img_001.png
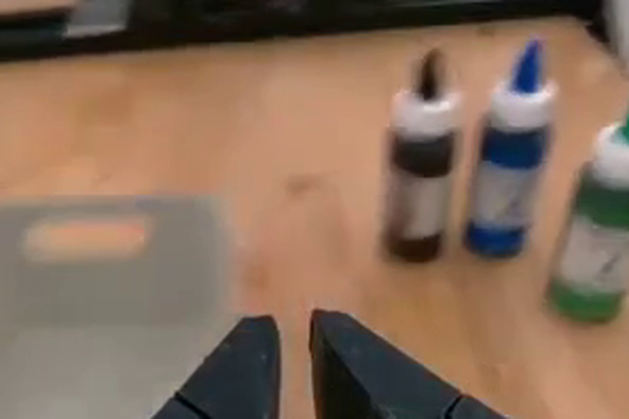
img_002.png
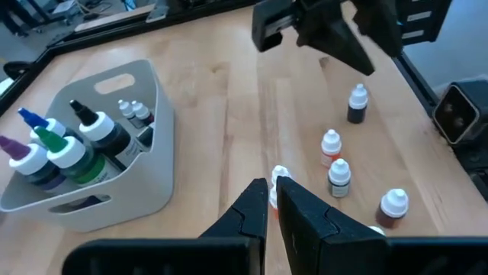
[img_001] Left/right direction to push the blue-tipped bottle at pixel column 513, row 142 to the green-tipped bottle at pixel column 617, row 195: right.
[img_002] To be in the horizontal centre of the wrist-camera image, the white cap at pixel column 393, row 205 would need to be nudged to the left.
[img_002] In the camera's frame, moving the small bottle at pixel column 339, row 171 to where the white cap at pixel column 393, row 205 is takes 3 cm right, 2 cm down and 3 cm back.
